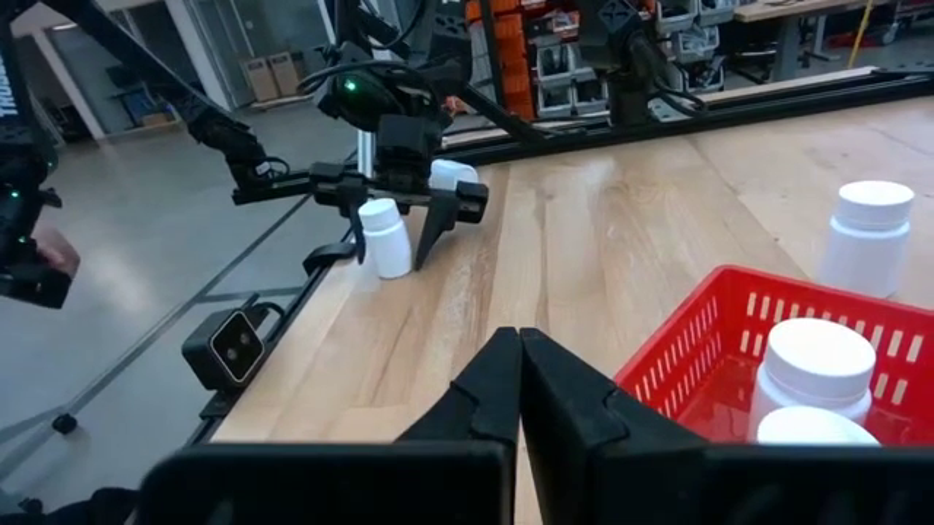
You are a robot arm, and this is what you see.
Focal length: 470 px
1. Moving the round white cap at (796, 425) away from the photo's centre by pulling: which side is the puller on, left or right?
right
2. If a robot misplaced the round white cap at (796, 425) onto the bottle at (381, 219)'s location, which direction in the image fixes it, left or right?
right
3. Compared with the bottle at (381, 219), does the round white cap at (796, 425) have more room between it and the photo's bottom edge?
no
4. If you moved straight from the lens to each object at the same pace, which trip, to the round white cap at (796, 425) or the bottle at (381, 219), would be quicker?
the round white cap
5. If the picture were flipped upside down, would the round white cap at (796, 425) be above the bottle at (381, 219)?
yes
